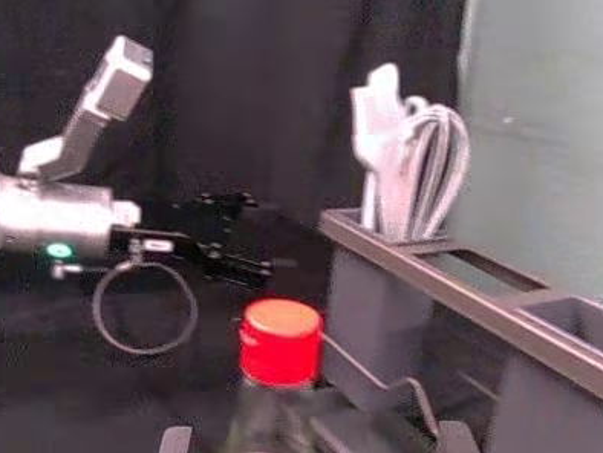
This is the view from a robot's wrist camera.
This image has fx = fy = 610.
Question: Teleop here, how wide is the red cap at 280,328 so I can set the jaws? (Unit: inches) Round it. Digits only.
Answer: 1

